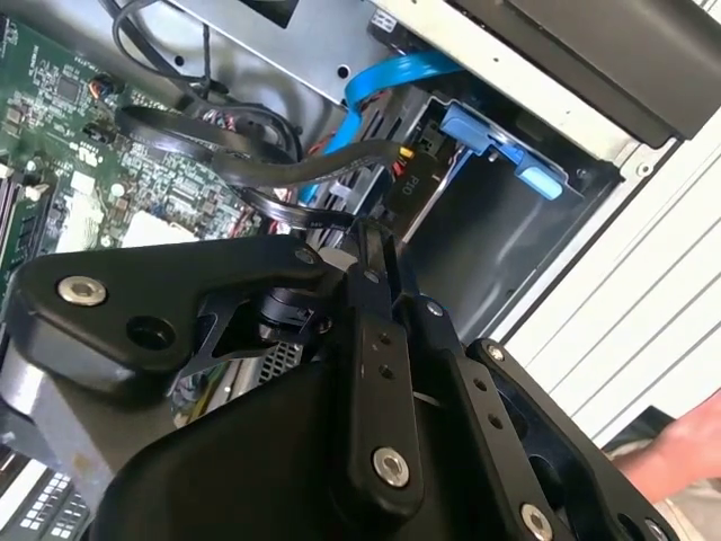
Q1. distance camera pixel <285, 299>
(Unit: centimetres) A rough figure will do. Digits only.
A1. 11

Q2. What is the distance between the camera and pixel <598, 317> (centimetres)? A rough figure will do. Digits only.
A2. 37

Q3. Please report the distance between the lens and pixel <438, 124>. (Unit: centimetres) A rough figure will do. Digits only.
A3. 15

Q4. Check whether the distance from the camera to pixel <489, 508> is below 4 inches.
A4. yes

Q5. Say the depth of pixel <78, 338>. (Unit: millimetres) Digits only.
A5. 63

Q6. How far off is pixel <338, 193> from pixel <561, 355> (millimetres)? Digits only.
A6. 274

